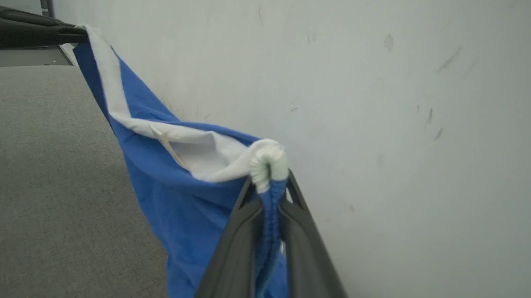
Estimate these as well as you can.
Along the optical axis, the surface at (276, 41) is offset behind the surface at (433, 224) by 6.2cm.
Straight-line distance, the surface at (523, 58) to the wall at (395, 93): 10.3cm.
The photo places the wall at (395, 93) at a depth of 24.5cm.
The surface at (30, 73) appears at a camera distance of 44.0cm.
From the surface at (433, 224) to the surface at (276, 41) it is 30.3cm.
The camera sees the surface at (523, 58) at a depth of 17.4cm.
From where the picture was taken, the surface at (376, 84) is about 25.5cm away.
